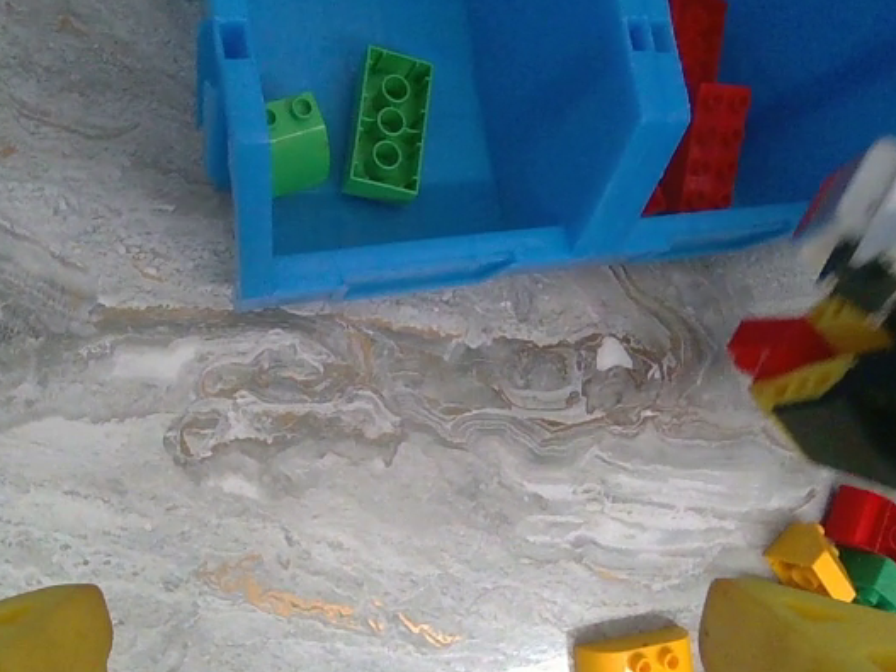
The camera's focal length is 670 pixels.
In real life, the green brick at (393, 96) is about 68mm long.
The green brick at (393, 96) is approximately 33mm in width.
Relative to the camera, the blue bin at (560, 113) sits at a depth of 277mm.
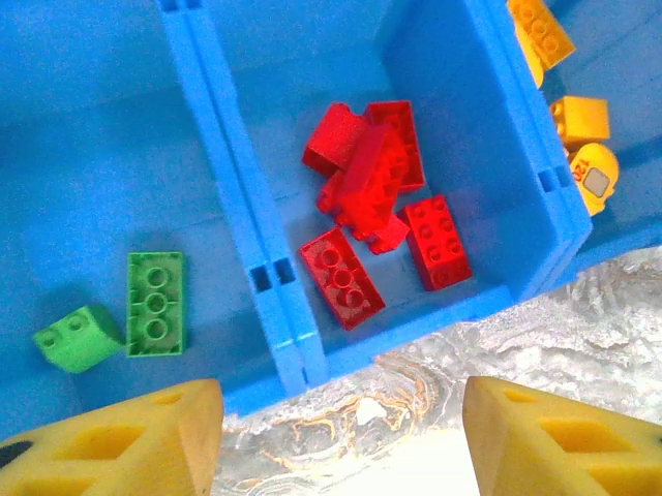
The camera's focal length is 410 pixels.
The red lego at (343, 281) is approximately 33mm in width.
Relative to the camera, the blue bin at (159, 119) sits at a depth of 284mm.
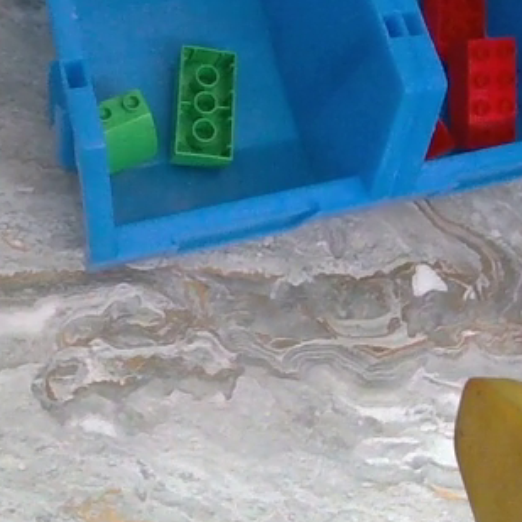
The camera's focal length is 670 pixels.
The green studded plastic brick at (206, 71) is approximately 32mm in width.
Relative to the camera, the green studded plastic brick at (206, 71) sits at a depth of 370mm.
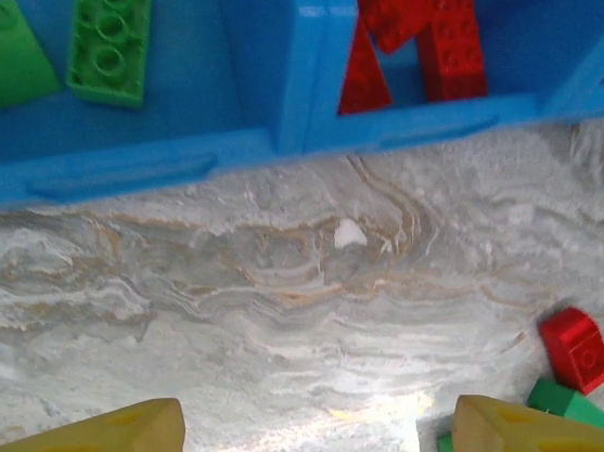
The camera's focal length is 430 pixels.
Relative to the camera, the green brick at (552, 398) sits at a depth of 294mm.
